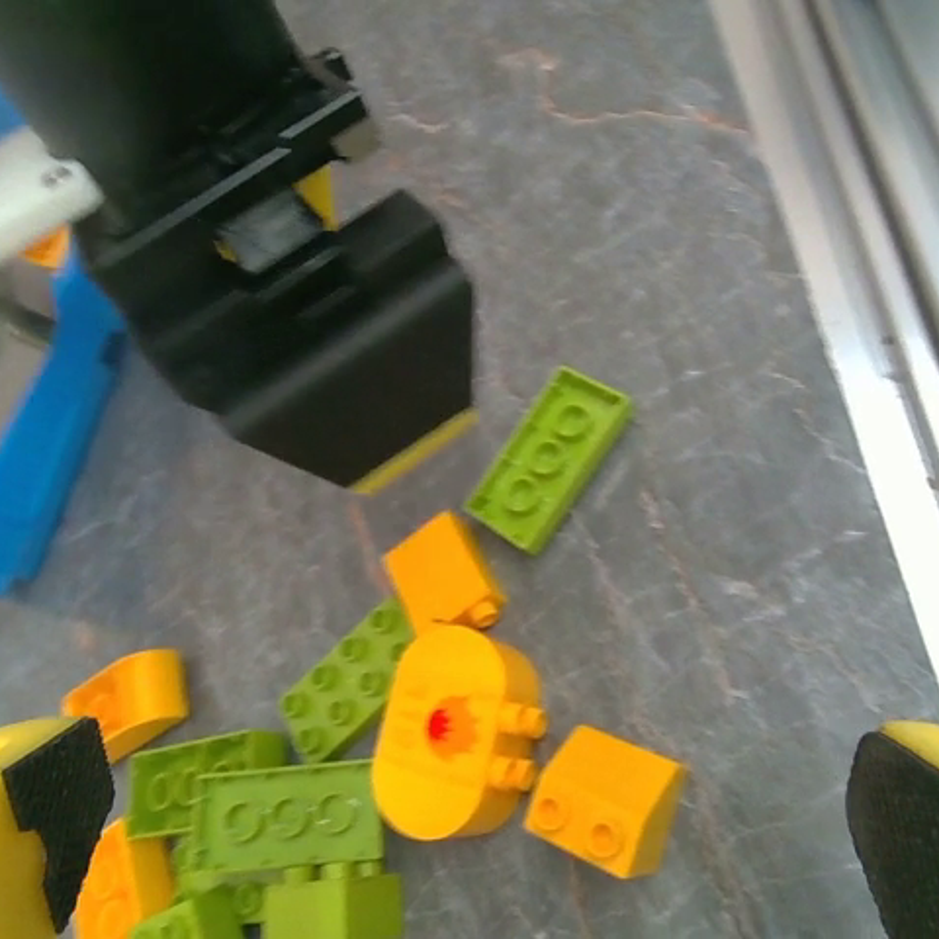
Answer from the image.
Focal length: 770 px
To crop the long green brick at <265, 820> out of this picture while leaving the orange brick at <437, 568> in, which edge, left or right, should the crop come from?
Left.
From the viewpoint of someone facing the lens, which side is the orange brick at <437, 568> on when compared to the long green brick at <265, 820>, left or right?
Left.
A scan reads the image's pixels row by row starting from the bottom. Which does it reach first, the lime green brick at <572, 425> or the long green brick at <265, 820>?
The long green brick.
